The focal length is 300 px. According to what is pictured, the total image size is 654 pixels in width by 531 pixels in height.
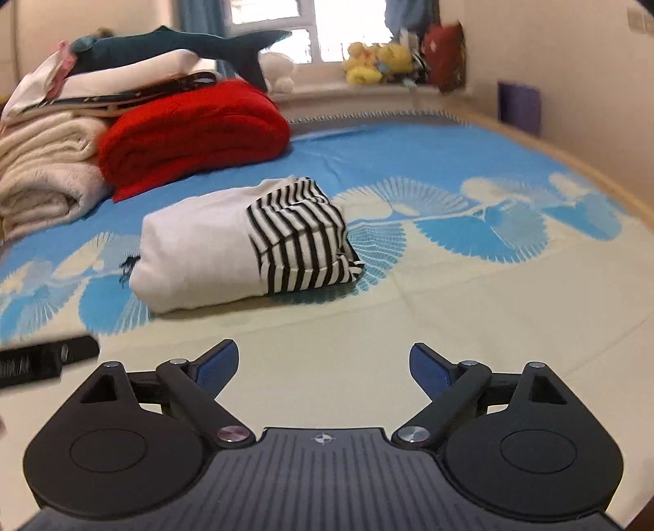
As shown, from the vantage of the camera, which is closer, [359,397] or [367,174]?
[359,397]

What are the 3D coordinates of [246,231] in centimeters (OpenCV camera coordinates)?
(-9.1, -5.0, 34.5)

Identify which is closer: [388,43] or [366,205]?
[366,205]

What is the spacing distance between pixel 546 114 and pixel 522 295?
1.276m

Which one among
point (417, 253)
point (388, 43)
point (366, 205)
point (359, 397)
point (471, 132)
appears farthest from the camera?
point (388, 43)

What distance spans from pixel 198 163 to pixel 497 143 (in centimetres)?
98.1

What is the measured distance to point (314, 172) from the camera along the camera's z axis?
71.6 centimetres

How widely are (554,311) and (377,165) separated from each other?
0.554 meters

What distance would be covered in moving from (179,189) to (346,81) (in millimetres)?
1036

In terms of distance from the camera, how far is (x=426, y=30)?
1390mm

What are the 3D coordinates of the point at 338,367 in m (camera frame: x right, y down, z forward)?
(0.012, 0.089, 0.285)

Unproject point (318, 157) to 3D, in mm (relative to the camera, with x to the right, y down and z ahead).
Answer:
(-20, -325, 806)

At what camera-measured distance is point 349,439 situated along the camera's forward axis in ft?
0.185

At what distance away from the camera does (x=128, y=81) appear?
653 mm

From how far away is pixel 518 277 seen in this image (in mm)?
362

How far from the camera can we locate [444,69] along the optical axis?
3.828 feet

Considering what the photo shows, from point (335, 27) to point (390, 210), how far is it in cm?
199.3

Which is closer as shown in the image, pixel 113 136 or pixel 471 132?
pixel 113 136

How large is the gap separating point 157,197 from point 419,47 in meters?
1.693

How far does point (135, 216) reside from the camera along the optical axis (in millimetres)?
652

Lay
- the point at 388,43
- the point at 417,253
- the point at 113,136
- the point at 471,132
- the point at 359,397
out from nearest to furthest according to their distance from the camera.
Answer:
the point at 359,397 < the point at 417,253 < the point at 113,136 < the point at 471,132 < the point at 388,43

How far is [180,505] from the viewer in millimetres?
35

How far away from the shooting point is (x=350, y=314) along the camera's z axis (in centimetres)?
34.2
